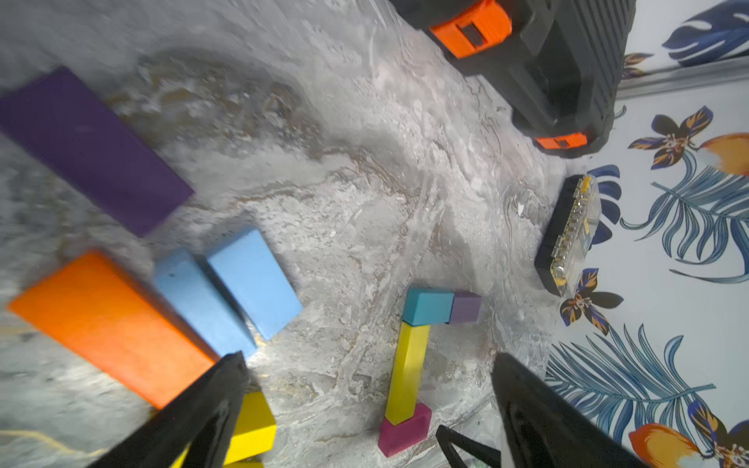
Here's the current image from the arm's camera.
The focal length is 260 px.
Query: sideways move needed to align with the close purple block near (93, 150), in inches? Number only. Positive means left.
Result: 4.3
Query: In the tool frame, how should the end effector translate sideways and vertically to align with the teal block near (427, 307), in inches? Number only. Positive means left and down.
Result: (-2.2, 3.7)
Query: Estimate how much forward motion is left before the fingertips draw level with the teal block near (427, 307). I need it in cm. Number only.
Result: 12.8
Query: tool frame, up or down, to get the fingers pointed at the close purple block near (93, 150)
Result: up
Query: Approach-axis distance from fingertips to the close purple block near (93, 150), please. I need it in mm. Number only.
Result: 42
